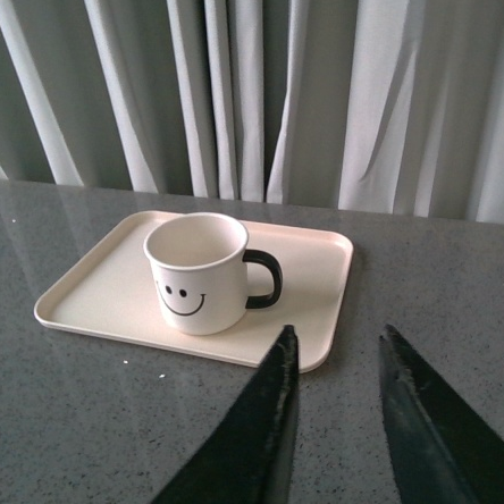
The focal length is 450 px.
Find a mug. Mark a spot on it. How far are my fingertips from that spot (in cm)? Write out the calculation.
Where the fingertips would meet: pixel (338, 338), depth ≈ 10.0 cm
Mug: pixel (196, 251), depth ≈ 46.4 cm
Ahead = object depth - fingertip depth = 46.4 - 10.0 = 36.4 cm
Right of the fingertips ≈ -11.6 cm
Down from the fingertips ≈ -0.8 cm
Total distance = √(ahead² + right² + down²) = √(36.4² + (-11.6)² + (-0.8)²) = 38.2 cm
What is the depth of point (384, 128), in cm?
54.7
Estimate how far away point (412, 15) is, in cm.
45.4
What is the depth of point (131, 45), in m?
0.57
